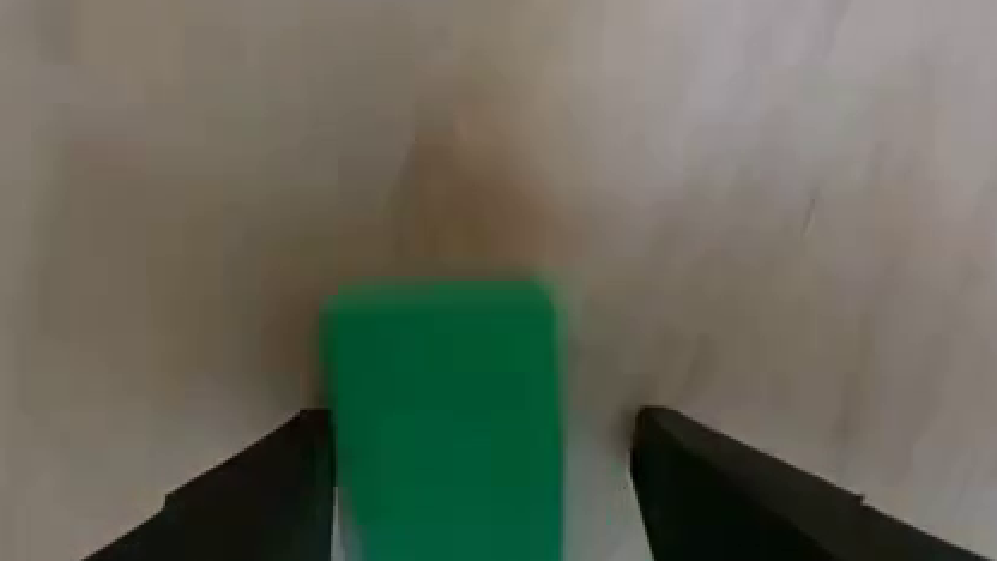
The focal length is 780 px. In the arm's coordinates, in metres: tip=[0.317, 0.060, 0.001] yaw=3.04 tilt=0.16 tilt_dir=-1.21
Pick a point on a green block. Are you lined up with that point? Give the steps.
Green block: at (444, 483)
Spot straight below the gripper: (490, 440)
Offset right in the image ~ -0.007 m
Offset up in the image ~ -0.005 m
Image right, in the arm's axes = (cos(yaw), sin(yaw)) = (cos(3.04), sin(3.04)) = (-0.995, 0.101)
Image up, in the arm's axes = (-sin(yaw), cos(yaw)) = (-0.101, -0.995)
Move = offset right * image right + offset up * image up = -0.007 * (-0.995, 0.101) + (-0.005) * (-0.101, -0.995) = (0.007, 0.004) m
New position = tip + move = (0.317, 0.060) + (0.007, 0.004) = (0.324, 0.064) m
Length of the move = sqrt(0.007**2 + 0.004**2) = 0.008 m
Lined up (within 0.02 m)? 0.008 < 0.02, so yes
